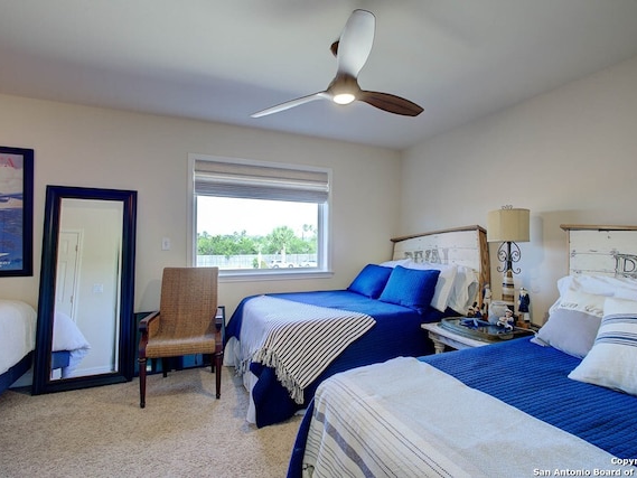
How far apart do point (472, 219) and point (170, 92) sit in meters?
2.92

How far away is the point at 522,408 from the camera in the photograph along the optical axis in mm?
1104

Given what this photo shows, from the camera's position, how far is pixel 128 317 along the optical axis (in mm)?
2942

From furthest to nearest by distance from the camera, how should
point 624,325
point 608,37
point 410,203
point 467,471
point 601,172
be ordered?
point 410,203, point 601,172, point 608,37, point 624,325, point 467,471

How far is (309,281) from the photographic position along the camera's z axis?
3764 millimetres

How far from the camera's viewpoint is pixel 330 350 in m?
2.20

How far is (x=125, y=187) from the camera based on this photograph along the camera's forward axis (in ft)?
10.1

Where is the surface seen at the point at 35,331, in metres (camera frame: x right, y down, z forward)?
(-2.30, 0.75, 2.71)

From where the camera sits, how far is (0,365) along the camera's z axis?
224 centimetres

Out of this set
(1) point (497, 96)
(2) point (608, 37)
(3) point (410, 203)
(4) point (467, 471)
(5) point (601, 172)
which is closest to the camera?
(4) point (467, 471)

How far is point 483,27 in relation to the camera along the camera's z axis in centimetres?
181

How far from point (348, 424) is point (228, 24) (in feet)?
6.78

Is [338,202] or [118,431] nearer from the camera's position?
[118,431]

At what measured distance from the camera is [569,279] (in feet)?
6.83

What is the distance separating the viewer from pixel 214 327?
9.64 feet

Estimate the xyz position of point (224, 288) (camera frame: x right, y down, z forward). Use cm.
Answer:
(-97, 51, 339)

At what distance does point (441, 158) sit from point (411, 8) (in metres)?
2.11

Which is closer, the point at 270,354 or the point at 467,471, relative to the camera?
the point at 467,471

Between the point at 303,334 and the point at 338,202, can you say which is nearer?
the point at 303,334

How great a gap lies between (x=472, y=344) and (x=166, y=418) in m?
2.13

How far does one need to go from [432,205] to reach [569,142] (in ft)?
4.76

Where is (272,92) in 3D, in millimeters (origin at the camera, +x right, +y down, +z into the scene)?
(-370, -1189, 2651)

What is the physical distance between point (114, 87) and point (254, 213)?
1.64m
